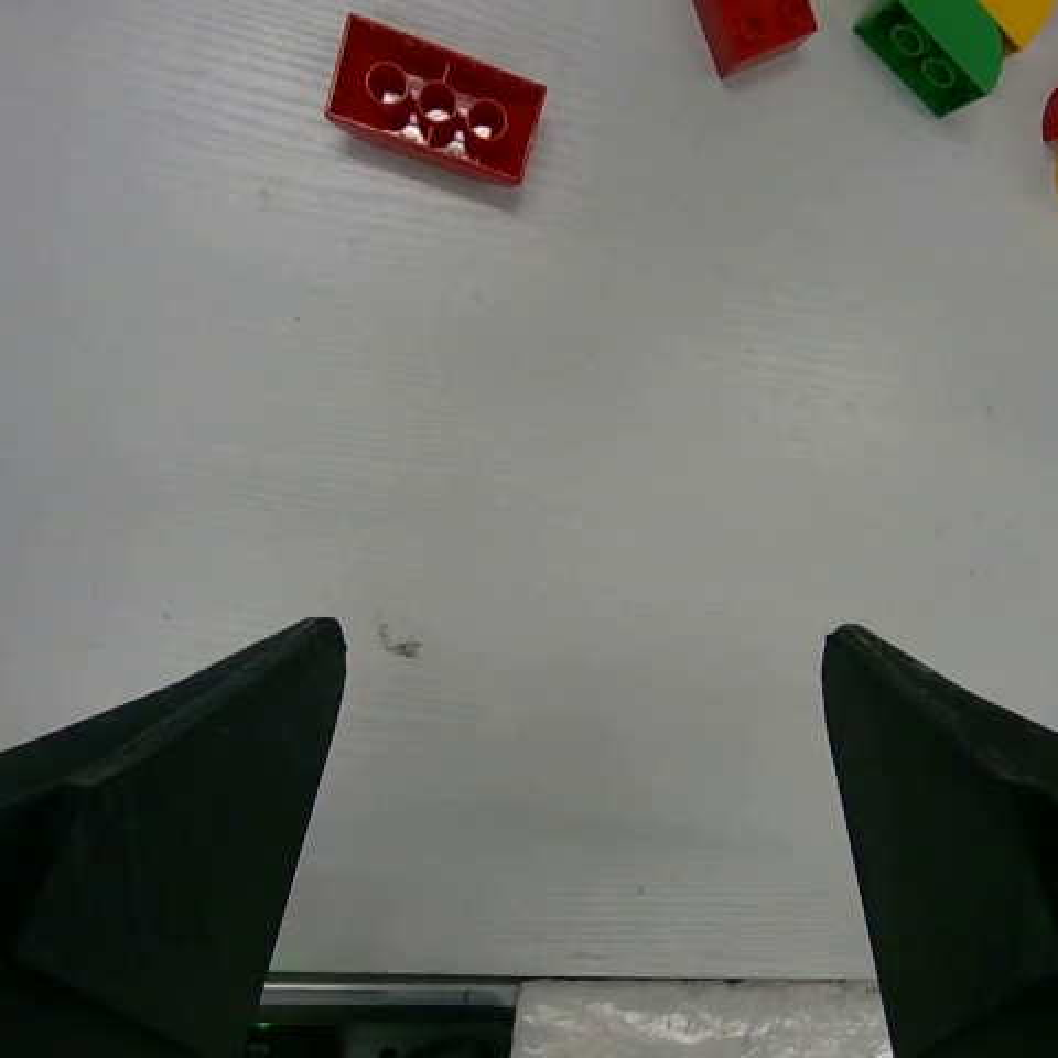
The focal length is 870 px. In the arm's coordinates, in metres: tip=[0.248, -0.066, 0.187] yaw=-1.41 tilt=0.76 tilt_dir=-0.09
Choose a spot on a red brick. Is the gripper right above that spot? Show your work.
Red brick: pixel (437, 100)
Going straight down, the gripper lands at: (489, 518)
Offset right in the image ≈ -0.015 m
Offset up in the image ≈ 0.137 m
Image right, in the arm's axes = (cos(yaw), sin(yaw)) = (cos(-1.41), sin(-1.41)) = (0.160, -0.987)
Image up, in the arm's axes = (-sin(yaw), cos(yaw)) = (0.987, 0.160)
Move = offset right × image right + offset up × image up = -0.015 × (0.160, -0.987) + 0.137 × (0.987, 0.160) = (0.133, 0.037) m
Target = tip + move = (0.248, -0.066) + (0.133, 0.037) = (0.381, -0.029) m
Distance to move = √(0.133² + 0.037²) = 0.138 m
Lined up (within 0.02 m)? 0.138 ≥ 0.02, so no
